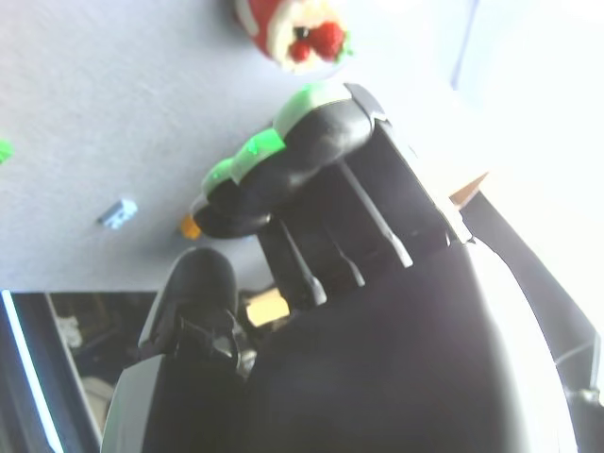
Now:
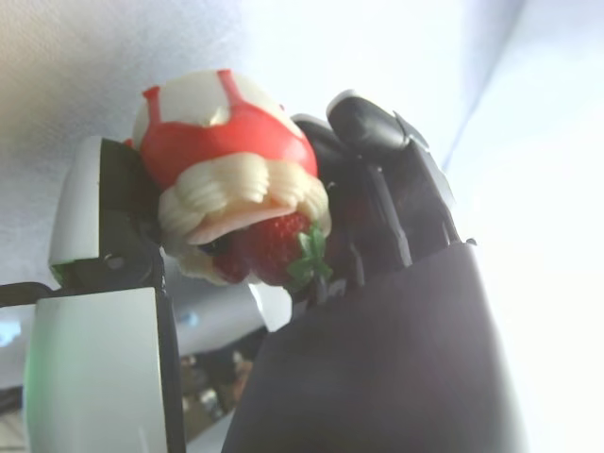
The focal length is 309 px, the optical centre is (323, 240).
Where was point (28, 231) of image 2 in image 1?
[161, 95]
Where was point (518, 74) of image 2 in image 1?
out of view
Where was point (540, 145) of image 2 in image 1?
[531, 24]
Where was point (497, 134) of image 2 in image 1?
[496, 24]
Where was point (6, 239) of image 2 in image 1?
[147, 101]
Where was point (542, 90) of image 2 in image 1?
out of view
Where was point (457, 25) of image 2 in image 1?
out of view
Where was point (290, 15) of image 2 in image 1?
out of view
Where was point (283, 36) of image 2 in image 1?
out of view
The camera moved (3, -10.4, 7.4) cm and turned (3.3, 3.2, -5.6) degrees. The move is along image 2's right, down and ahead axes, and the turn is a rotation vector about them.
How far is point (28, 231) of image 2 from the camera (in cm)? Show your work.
Same point in image 1: (161, 95)
Lens distortion: small
With the camera's turn undone = (161, 95) rotated by (-3.3, -3.2, 5.6) degrees = (157, 96)
Shift in y = 96 − 231 = -135 px
Pixels from centre = 96 − 240 = -144 px
Depth = (focal length × move down − pixels from centre × move ahead) ÷ shift = (309 × (-10.4) − (-144) × 7.4) ÷ (-135) = (-3213.6 − (-1065.6)) ÷ (-135) = -2148 ÷ (-135) = 15.9 cm
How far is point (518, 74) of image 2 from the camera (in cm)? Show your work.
Same point in image 1: out of view, so can't triangulate
Estimated depth ≈ 24.5 cm
